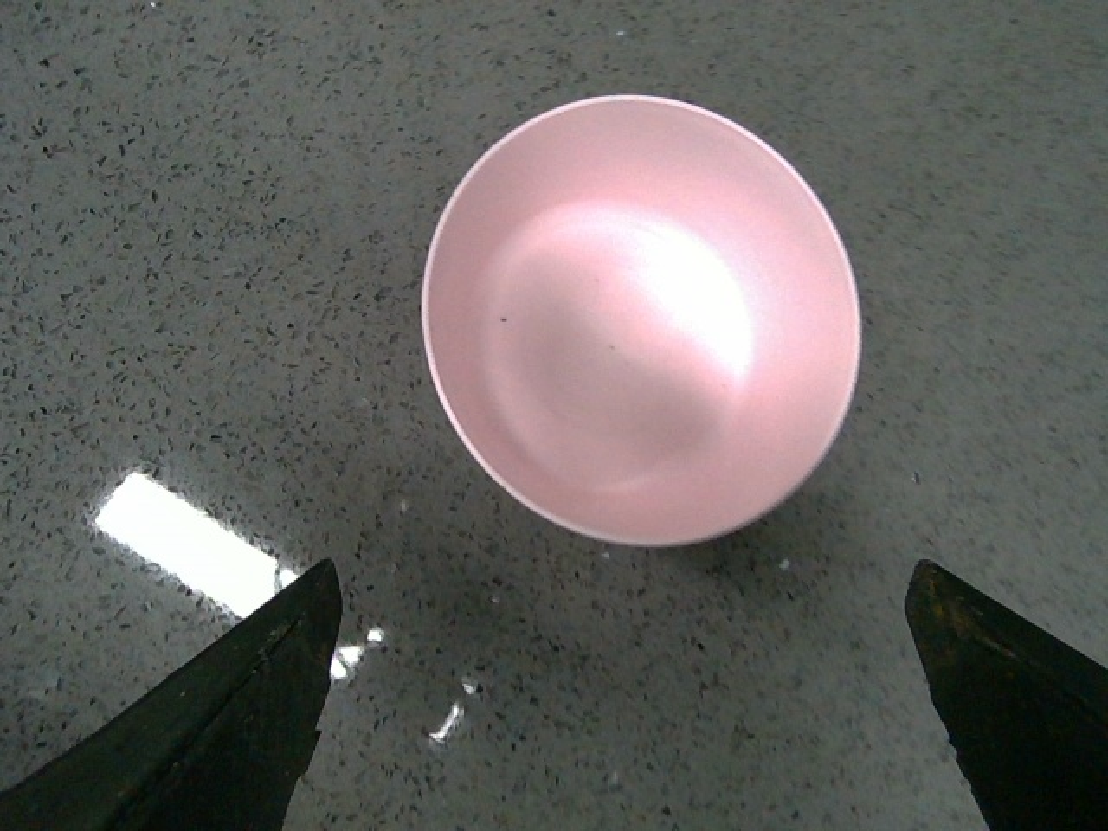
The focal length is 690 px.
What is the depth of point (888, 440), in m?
0.24
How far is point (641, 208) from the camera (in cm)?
22.3
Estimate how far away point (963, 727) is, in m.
0.09
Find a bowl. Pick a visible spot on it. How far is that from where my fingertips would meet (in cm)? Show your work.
Where the fingertips would meet: pixel (608, 578), depth ≈ 10.0 cm
Bowl: pixel (641, 319), depth ≈ 22.9 cm
Forward = object depth - fingertip depth = 22.9 - 10.0 = 12.9 cm
Right of the fingertips ≈ 2.1 cm
Down from the fingertips ≈ -5.7 cm
Distance = sqrt(forward^2 + right^2 + down^2) = sqrt(12.9^2 + 2.1^2 + (-5.7)^2) = 14.3 cm
